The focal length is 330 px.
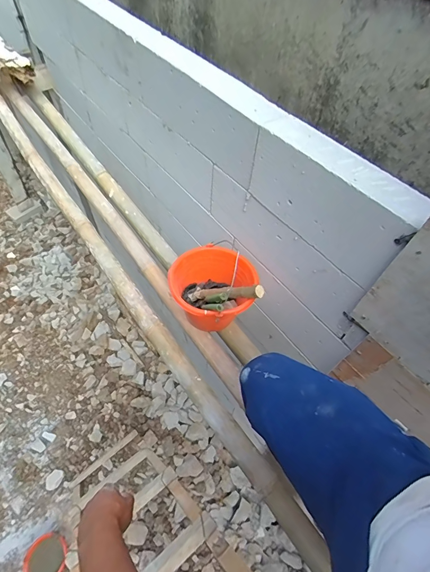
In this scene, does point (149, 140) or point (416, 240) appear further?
point (149, 140)

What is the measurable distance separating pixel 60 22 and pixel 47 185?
2.443 feet

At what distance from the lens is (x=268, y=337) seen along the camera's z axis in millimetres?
1237

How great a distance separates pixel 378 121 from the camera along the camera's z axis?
0.800 meters

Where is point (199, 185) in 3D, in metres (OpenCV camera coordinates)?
(-0.053, -0.345, 1.135)

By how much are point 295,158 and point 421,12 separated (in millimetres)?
336

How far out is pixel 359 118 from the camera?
0.841 meters

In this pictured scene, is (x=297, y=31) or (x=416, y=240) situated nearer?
(x=416, y=240)

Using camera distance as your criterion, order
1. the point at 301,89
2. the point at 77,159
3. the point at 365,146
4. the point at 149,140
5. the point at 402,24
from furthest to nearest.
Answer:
the point at 77,159 > the point at 149,140 > the point at 301,89 > the point at 365,146 > the point at 402,24

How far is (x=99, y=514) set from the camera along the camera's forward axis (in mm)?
485

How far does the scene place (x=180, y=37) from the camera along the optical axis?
1.278 meters

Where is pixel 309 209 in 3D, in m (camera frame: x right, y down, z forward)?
(0.219, -0.177, 0.768)

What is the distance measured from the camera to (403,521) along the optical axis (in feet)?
1.415

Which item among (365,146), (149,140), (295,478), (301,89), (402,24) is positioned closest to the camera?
(295,478)

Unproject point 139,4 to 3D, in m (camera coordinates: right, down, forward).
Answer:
(-0.332, -1.232, 1.451)

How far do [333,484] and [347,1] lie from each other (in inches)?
38.70

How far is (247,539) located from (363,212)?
2.596 m

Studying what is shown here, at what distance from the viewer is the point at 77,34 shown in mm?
1383

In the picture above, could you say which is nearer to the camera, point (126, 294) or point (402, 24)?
point (402, 24)

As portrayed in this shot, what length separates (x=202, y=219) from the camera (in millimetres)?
1236

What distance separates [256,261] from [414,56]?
0.609 m

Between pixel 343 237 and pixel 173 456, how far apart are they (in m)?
2.405

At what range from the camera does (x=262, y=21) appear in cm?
97.2
